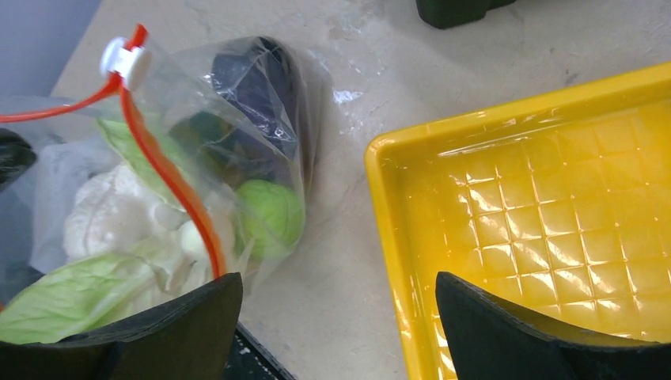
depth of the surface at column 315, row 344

approximately 33.9 centimetres

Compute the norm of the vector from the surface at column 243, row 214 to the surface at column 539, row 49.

approximately 27.4 centimetres

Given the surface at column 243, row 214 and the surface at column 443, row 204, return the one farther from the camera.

the surface at column 443, row 204

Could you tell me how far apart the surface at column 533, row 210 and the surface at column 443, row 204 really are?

approximately 7.2 centimetres

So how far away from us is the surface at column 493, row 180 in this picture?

approximately 29.1 centimetres

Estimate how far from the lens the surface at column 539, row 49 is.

approximately 28.4 centimetres

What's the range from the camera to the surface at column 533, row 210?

approximately 28.3 centimetres

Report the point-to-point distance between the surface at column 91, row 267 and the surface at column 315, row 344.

approximately 22.5 centimetres

